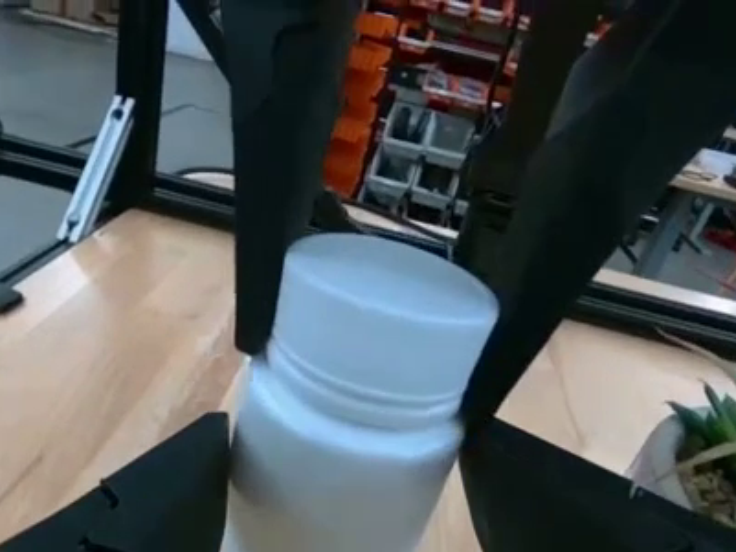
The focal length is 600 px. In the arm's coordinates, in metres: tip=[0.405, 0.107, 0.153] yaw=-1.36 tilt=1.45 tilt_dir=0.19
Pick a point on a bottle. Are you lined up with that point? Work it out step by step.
Bottle: pixel (345, 430)
Spot straight below the gripper: (343, 435)
Offset right in the image ≈ -0.004 m
Offset up in the image ≈ -0.017 m
Image right, in the arm's axes = (cos(yaw), sin(yaw)) = (cos(-1.36), sin(-1.36)) = (0.209, -0.978)
Image up, in the arm's axes = (-sin(yaw), cos(yaw)) = (0.978, 0.209)
Move = offset right · image right + offset up · image up = -0.004 · (0.209, -0.978) + (-0.017) · (0.978, 0.209) = (-0.017, 0.000) m
New position = tip + move = (0.405, 0.107) + (-0.017, 0.000) = (0.388, 0.107) m
Distance to move = √((-0.017)² + 0.000²) = 0.017 m
Lined up (within 0.02 m)? 0.017 < 0.02, so yes
